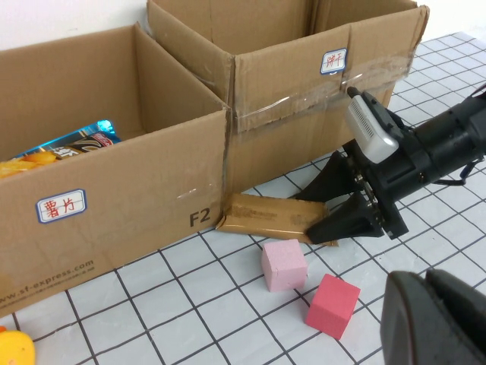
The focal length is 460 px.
> Not the length, the width: how wide is the pink cube at (284,264)? Use m.
To grasp the pink cube at (284,264), the gripper must open about 0.044 metres.
> Please estimate the real-world length of the red block at (332,304), taking its longest visible dimension. Use m.
Measured end to end, the red block at (332,304) is approximately 0.049 metres.
> Which is the more distant of the red block at (332,304) and the brown packet at (277,218)?
Between the red block at (332,304) and the brown packet at (277,218), the one lying at greater depth is the brown packet.
